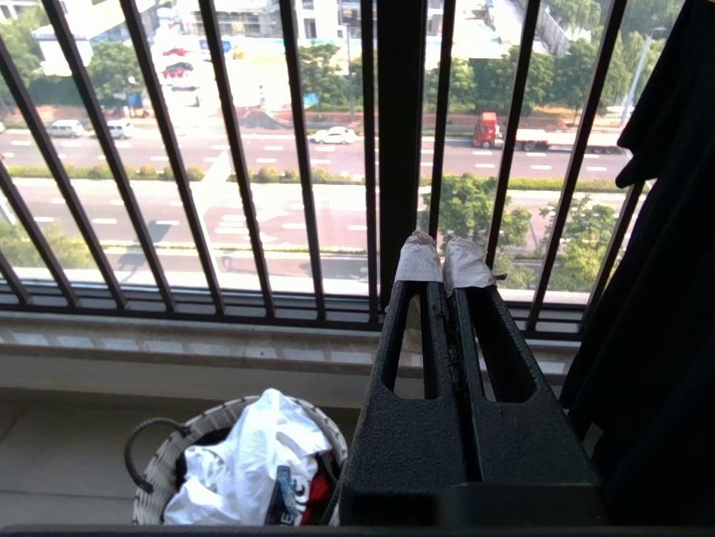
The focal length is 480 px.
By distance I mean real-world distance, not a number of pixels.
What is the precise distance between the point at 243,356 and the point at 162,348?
0.203 m

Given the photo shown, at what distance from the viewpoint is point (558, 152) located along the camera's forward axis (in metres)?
0.867

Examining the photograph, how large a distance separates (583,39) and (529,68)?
90 mm

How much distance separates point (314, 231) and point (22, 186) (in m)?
0.626

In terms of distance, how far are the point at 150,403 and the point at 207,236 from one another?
0.563 meters

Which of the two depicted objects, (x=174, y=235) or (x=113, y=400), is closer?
(x=174, y=235)

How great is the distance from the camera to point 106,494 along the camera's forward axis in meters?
1.246

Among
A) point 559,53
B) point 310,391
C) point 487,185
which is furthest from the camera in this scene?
point 310,391

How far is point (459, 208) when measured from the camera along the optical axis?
98.9cm

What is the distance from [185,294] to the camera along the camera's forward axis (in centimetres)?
126.3

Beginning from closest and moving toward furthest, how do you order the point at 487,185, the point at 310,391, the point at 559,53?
the point at 559,53 → the point at 487,185 → the point at 310,391

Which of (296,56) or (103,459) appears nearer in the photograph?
(296,56)

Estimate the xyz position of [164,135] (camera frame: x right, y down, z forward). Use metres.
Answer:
(-0.357, -0.248, 0.942)

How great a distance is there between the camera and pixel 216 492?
2.690 feet

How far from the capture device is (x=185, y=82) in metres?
0.883

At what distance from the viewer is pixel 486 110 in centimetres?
83.8

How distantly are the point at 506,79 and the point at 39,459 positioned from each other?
143.7 centimetres

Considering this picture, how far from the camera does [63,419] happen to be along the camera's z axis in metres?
1.398

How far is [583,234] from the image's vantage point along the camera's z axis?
991 mm

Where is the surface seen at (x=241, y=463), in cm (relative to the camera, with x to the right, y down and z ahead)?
(-19.1, 32.5, 82.8)

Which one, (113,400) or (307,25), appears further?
(113,400)

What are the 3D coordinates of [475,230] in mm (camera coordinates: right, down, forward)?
(252, -81, 1018)

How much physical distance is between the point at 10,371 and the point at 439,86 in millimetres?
1317
